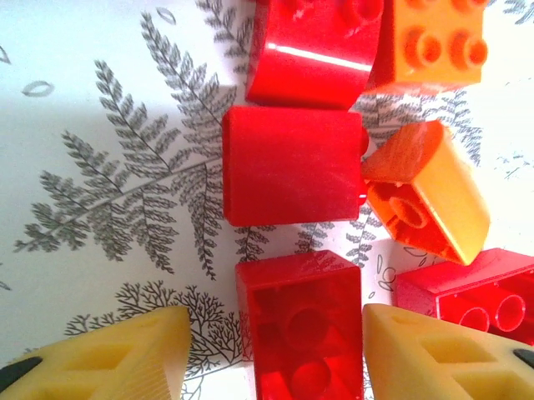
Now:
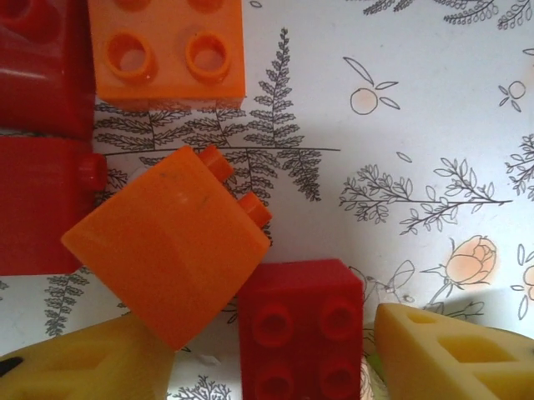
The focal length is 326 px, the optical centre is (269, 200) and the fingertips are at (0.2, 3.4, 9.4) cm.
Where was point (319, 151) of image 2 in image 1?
[481, 129]
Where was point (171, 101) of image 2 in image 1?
[422, 85]
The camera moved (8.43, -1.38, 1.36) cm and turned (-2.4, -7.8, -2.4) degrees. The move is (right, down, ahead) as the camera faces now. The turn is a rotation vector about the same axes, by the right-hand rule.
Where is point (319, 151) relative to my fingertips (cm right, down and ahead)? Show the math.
Match in image 1: (481, 129)
Lens distortion: small
With the camera's turn undone = (481, 129) rotated by (2.4, 7.8, 2.4) degrees = (557, 117)
Disparity in x = 557 - 319 = 238 px
Pixels from centre = 557 - 269 = 288 px
Depth = (focal length * move right - pixels from centre * move ahead) / disparity = (326 * 8.43 - 288 * 1.36) / 238 = (2748.18 - 391.68) / 238 = 2356.5 / 238 = 9.9 cm
Right of the camera = (x - centre x) * depth / focal length = (319 - 269) * 9.9 / 326 = 1.5 cm
Down from the camera = (y - centre y) * depth / focal length = (151 - 200) * 9.9 / 326 = -1.5 cm
Offset = (right, down, depth) - fingertips = (1.5, -1.5, 9.9) - (0.2, 3.4, 9.4) = (1.3, -4.9, 0.5) cm
Between the fingers? no
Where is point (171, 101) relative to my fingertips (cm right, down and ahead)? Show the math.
Match in image 1: (422, 85)
Lens distortion: small
With the camera's turn undone = (422, 85) rotated by (2.4, 7.8, 2.4) degrees = (489, 68)
Disparity in x = 489 - 171 = 318 px
Pixels from centre = 489 - 269 = 220 px
Depth = (focal length * move right - pixels from centre * move ahead) / disparity = (326 * 8.43 - 220 * 1.36) / 318 = (2748.18 - 299.2) / 318 = 2448.98 / 318 = 7.7 cm
Right of the camera = (x - centre x) * depth / focal length = (171 - 269) * 7.7 / 326 = -2.3 cm
Down from the camera = (y - centre y) * depth / focal length = (101 - 200) * 7.7 / 326 = -2.3 cm
Offset = (right, down, depth) - fingertips = (-2.3, -2.3, 7.7) - (0.2, 3.4, 9.4) = (-2.5, -5.7, -1.7) cm
Between the fingers? no
